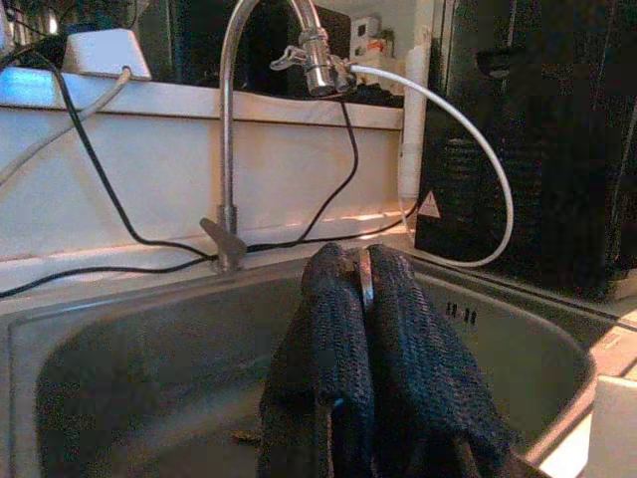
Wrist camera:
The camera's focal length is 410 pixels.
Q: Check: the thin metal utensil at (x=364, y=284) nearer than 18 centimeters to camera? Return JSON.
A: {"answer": true}
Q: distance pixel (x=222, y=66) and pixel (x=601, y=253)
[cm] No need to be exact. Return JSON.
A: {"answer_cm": 52}
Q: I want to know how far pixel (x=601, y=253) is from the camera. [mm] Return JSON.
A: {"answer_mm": 490}
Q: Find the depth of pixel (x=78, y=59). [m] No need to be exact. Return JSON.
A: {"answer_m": 0.43}
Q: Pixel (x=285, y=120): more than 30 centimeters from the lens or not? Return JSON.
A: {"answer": true}
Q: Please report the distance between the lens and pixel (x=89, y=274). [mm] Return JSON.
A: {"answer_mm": 510}
